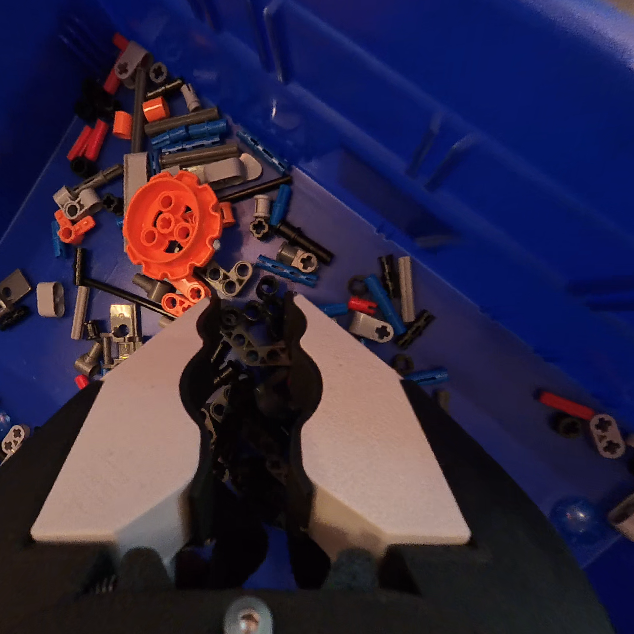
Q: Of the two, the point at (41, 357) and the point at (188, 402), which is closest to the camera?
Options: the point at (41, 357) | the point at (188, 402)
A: the point at (188, 402)
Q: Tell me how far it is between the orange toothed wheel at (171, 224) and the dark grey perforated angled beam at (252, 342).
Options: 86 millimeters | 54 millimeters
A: 54 millimeters
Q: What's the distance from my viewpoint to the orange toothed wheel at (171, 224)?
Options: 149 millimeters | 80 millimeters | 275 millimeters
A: 149 millimeters
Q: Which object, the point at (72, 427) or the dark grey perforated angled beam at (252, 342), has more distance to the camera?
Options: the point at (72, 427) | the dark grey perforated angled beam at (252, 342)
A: the dark grey perforated angled beam at (252, 342)
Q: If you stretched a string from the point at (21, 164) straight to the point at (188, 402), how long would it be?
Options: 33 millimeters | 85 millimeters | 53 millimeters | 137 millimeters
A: 137 millimeters
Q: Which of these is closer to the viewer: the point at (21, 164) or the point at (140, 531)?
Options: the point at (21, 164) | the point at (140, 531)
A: the point at (140, 531)
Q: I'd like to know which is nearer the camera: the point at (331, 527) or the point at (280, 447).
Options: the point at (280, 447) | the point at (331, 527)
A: the point at (331, 527)
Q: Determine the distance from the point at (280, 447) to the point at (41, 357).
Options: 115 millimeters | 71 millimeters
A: 115 millimeters
